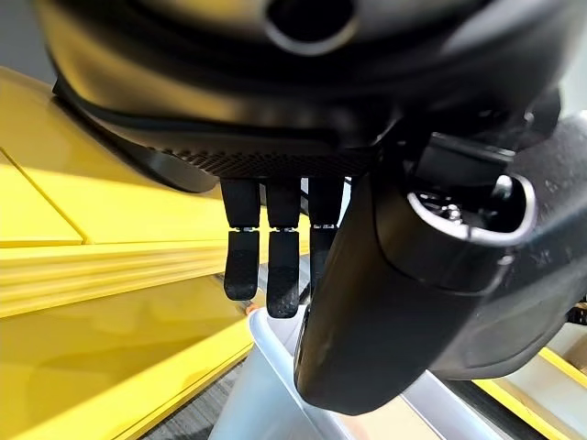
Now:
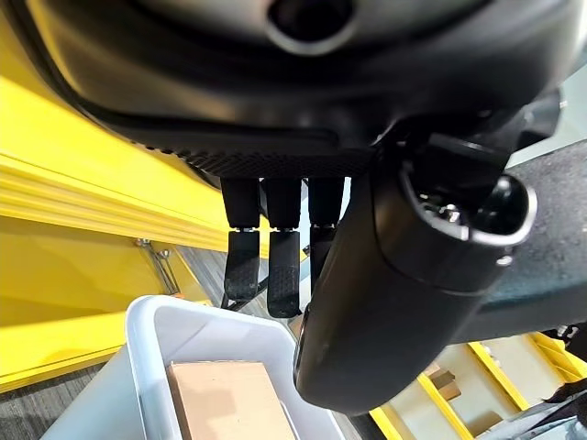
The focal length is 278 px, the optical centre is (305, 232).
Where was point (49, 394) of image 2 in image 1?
[183, 415]
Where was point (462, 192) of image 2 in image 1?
on the gripper
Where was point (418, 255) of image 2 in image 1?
on the gripper
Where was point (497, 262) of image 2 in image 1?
on the gripper
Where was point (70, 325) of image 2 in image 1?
[185, 354]
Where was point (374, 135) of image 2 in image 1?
on the gripper
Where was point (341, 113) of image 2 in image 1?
on the gripper
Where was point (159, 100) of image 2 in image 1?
on the gripper
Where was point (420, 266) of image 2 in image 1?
on the gripper
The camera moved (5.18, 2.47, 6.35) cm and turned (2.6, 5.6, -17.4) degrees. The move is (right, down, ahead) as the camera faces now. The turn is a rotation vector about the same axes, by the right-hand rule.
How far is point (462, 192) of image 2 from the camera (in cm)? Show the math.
Match in image 1: it moves with the camera, so can't triangulate
Depth ≈ 5.3 cm
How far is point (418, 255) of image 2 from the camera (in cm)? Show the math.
Match in image 1: it moves with the camera, so can't triangulate
Depth ≈ 5.2 cm
